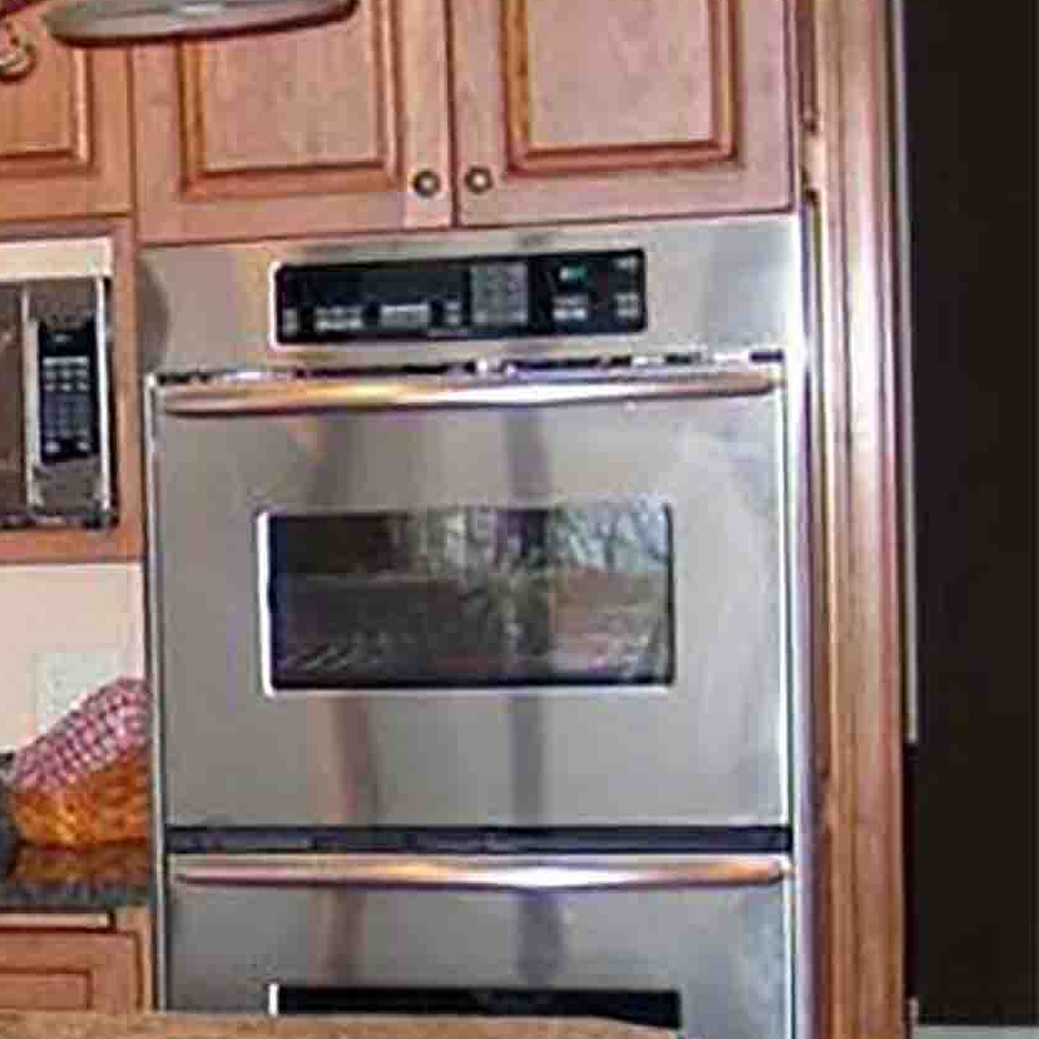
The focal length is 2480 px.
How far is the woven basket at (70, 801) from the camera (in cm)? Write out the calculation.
Opposite edges: (7, 810), (150, 795)
Physical size ≈ 18.7 cm
Size in the image = sqrt((150 - 7)^2 + (810 - 795)^2) = 144 px
Depth = focal length * physical size / size in the image = 2480 * 18.7 / 144 = 322.1 cm
